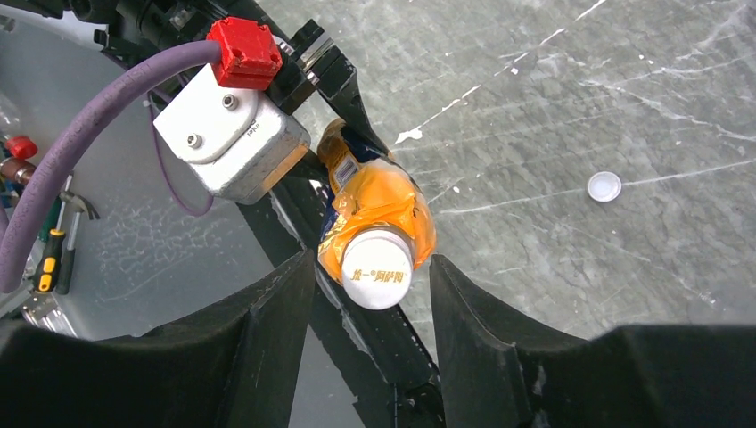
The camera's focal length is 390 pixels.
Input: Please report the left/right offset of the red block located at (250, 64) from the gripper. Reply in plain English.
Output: To be in line with the red block located at (250, 64), the fingertips should slide 3.8 cm to the left.
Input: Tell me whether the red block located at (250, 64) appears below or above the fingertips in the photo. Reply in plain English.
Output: The red block located at (250, 64) appears above the fingertips in the photo.
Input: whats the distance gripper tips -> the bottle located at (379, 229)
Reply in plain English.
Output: The gap between the jaw tips and the bottle located at (379, 229) is about 1.9 cm.
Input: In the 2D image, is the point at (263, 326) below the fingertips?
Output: Yes.
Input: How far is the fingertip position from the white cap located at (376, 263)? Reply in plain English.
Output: The distance separating the white cap located at (376, 263) from the fingertips is 1.2 cm.
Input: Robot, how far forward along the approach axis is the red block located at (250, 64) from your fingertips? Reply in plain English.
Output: Along the gripper's pointing direction, the red block located at (250, 64) lies ahead of the fingertips by 3.4 cm.
